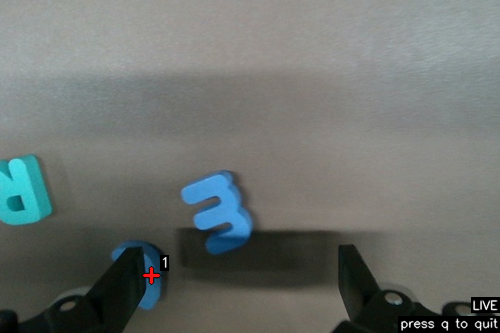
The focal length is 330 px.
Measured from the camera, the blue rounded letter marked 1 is 6.5 inches away.
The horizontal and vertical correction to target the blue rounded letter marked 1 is 1.8 inches left and 0.6 inches down.
